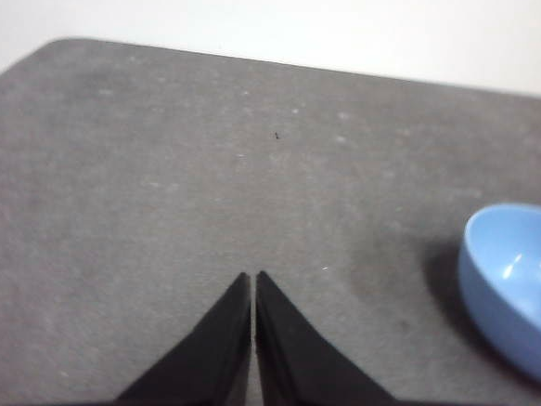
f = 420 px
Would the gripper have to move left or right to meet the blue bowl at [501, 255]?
My answer: right.
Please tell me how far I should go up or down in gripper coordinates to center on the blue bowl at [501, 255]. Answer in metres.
Move 0.084 metres down.
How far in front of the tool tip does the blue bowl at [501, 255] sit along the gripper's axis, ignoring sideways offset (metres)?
0.163 metres more.
